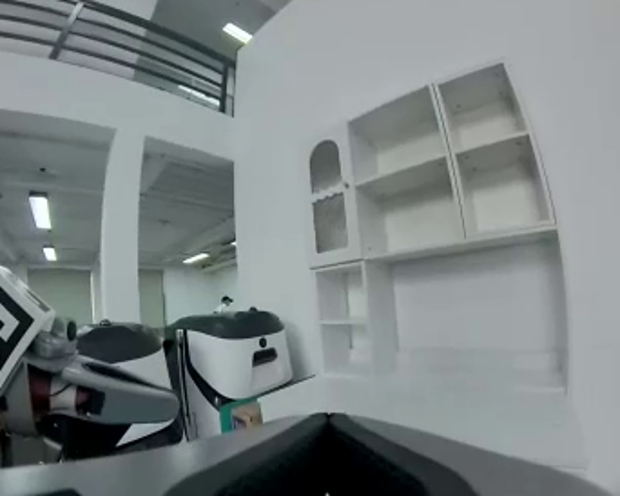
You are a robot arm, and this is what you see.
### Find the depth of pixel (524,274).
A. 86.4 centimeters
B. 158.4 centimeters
A

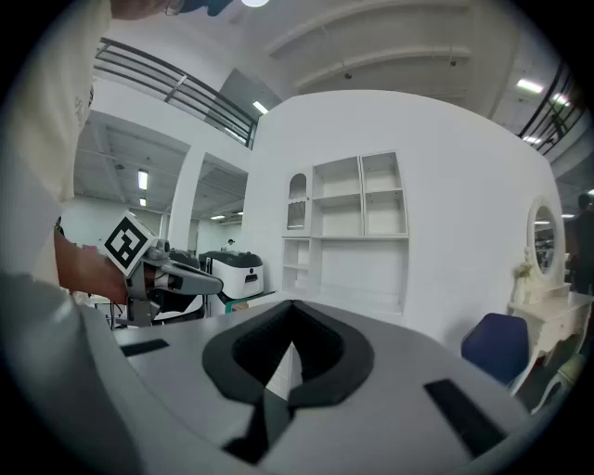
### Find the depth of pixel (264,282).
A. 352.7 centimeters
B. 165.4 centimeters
B

